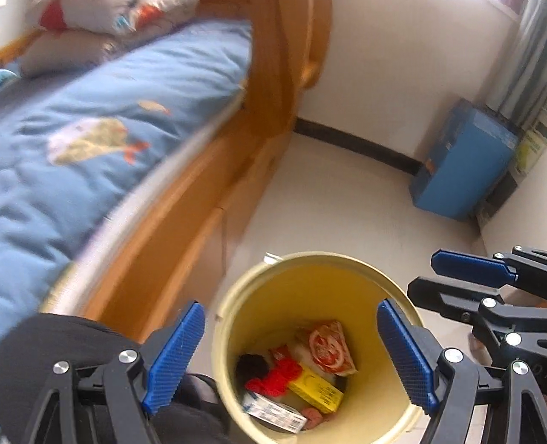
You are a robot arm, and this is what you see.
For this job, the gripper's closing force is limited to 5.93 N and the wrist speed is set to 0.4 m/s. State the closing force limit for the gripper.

5.93 N

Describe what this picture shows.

An open gripper is above a round, pale yellow container of small items on the floor, next to a wooden bed with patterned bedding and a blue box near the wall.

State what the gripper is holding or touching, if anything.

The gripper isn't holding anything; its jaws are open.

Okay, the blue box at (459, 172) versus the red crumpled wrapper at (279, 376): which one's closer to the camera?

The red crumpled wrapper, by the look of it.

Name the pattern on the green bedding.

The bedding is blue, with animal-like shapes on it.

